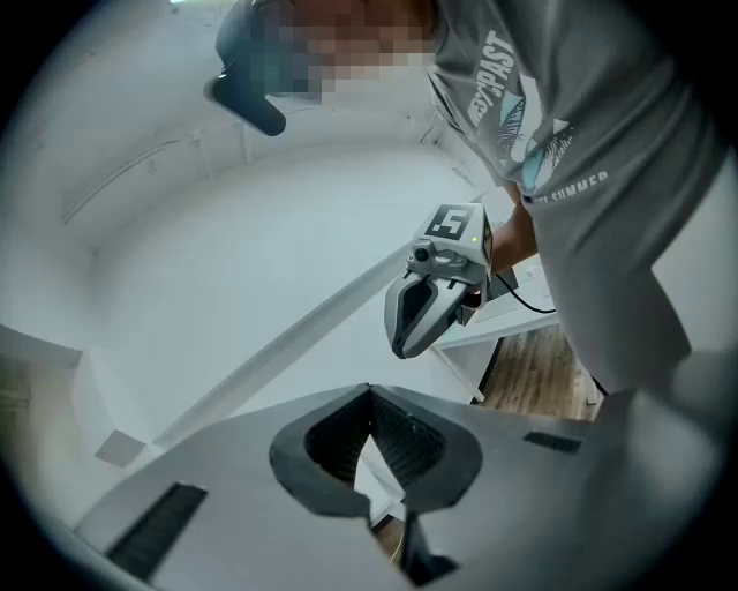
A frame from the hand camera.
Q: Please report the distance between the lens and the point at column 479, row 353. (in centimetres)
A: 139.4 centimetres.
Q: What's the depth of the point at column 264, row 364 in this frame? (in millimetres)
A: Looks like 893 millimetres.
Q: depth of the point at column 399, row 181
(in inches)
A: Estimated at 71.8 inches.
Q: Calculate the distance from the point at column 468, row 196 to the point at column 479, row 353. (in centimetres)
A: It's about 247.6 centimetres.
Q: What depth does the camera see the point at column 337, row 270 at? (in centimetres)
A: Maybe 109.5 centimetres.
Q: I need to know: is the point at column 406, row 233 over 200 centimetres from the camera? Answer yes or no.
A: No.
